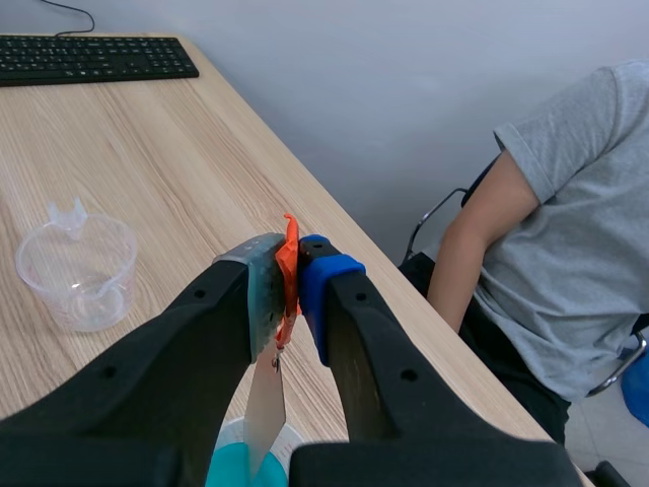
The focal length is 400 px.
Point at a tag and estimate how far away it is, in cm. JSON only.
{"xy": [288, 276], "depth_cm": 12.1}
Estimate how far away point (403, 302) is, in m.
0.539
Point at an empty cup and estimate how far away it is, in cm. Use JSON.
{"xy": [77, 270], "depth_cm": 41.8}
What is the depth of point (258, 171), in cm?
61.7
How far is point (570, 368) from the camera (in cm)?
71.0
